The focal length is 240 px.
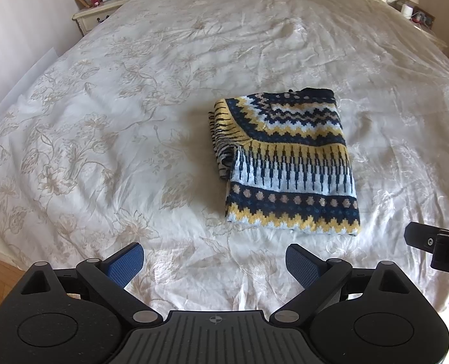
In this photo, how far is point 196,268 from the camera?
30.5 centimetres

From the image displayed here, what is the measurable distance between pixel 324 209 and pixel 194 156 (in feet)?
0.682

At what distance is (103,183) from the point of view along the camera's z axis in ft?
1.151

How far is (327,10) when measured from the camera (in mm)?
807

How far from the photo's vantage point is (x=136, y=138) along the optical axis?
0.398 m

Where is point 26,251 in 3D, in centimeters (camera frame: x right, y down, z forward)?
(-34.2, 11.7, 29.5)

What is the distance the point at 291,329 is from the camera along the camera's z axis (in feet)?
0.179

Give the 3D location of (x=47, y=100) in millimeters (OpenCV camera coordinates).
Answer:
(-449, -215, 465)

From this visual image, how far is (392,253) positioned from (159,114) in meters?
0.481

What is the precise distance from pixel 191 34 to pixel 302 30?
13.98 inches

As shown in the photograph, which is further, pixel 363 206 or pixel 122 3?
pixel 122 3

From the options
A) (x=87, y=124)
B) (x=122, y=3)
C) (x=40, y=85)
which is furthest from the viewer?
(x=122, y=3)

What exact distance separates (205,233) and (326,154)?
0.207m

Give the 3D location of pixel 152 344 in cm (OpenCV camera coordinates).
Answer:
(-1.8, 4.1, 4.8)

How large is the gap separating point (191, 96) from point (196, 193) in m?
0.229

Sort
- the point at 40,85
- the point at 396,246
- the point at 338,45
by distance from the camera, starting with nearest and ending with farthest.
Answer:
the point at 396,246 → the point at 40,85 → the point at 338,45

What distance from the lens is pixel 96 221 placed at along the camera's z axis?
12.99 inches

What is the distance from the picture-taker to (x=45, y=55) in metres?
1.087

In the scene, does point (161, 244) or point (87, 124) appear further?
point (87, 124)

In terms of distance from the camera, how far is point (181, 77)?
49.9 centimetres

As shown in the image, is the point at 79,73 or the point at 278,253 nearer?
the point at 278,253

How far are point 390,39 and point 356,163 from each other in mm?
797

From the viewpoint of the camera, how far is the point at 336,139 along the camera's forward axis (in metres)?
0.336
